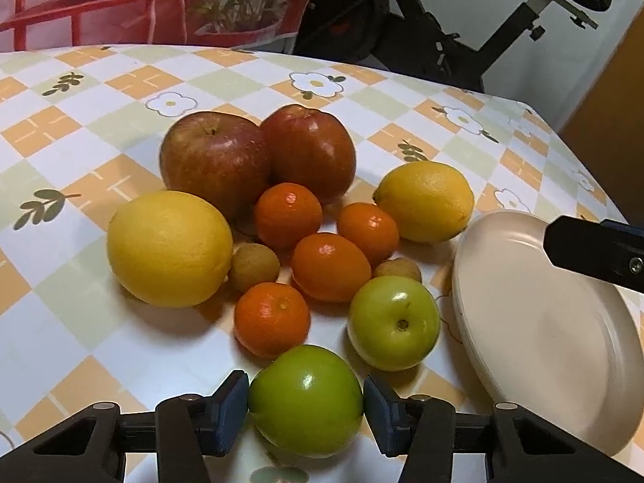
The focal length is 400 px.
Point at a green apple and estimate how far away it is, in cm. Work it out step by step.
Position in the image: (392, 320)
Opposite edges: (390, 371), (397, 276)
Apparent size = √((397 − 390)² + (371 − 276)²) = 95 px
Actual size ≈ 4.6 cm
Depth = focal length × actual size ÷ apparent size = 400 × 4.6 ÷ 95 = 19.4 cm
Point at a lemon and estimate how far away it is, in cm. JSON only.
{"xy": [169, 243], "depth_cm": 16.2}
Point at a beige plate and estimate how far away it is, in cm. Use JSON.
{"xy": [550, 341], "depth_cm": 24.3}
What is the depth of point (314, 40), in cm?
123.5
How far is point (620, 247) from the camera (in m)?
0.10
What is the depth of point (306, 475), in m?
0.17
